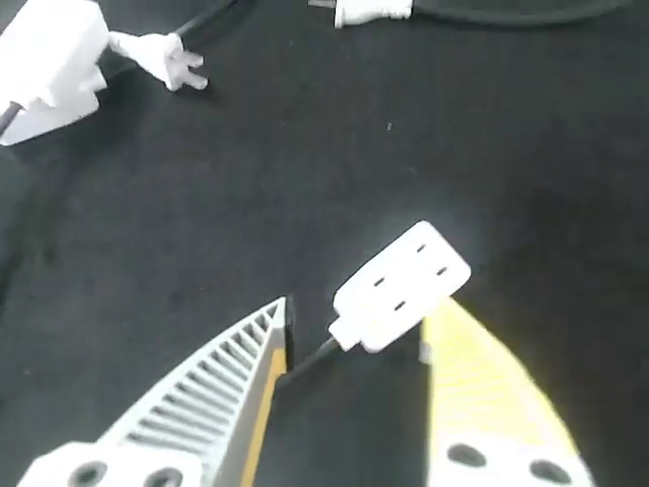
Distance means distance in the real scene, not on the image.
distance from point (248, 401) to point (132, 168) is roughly 5.2 in
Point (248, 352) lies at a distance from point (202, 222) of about 3.4 in.
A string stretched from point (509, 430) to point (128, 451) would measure 2.6 in.
